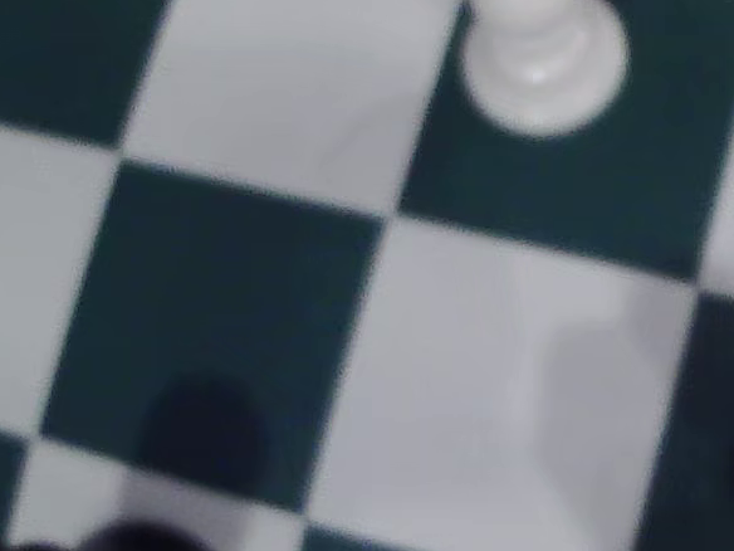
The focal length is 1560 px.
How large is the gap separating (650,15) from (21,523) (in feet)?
0.320

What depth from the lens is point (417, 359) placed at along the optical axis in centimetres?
17.7

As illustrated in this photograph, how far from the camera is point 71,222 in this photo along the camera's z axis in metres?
0.189

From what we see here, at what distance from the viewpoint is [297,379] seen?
0.179 meters

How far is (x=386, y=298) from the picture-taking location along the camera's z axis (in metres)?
0.179

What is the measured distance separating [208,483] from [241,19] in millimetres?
57

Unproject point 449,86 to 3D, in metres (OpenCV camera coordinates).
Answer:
(0.010, -0.022, 0.184)

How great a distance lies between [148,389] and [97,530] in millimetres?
18

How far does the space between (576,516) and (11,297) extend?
0.246ft

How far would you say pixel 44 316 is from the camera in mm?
187

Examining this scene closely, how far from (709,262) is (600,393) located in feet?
0.064

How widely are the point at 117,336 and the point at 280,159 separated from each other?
0.029 metres

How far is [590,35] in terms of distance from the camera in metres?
0.174

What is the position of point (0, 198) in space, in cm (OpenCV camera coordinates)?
(-4.8, -1.0, 19.2)

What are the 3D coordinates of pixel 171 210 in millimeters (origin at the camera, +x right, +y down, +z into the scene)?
(-24, -8, 187)

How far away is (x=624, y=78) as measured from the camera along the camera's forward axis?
0.591 feet

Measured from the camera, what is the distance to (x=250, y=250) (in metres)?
0.184

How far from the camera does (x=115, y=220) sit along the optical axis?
0.188 metres
